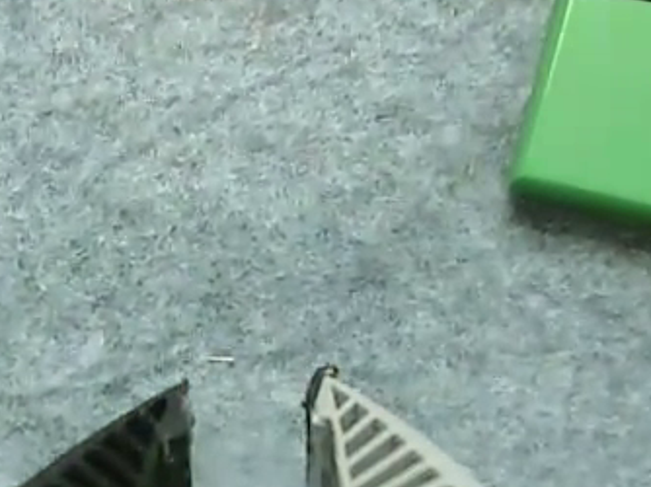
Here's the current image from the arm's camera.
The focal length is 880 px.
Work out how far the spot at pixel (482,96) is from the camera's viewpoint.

16.4 centimeters.

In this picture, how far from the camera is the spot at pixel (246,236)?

16.1 centimeters.

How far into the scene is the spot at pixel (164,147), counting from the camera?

16.4 centimeters.

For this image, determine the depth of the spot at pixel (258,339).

15.9 centimeters.

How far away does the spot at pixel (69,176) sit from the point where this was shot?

16.4 centimeters.

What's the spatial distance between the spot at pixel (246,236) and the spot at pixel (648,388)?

7.4 centimeters.

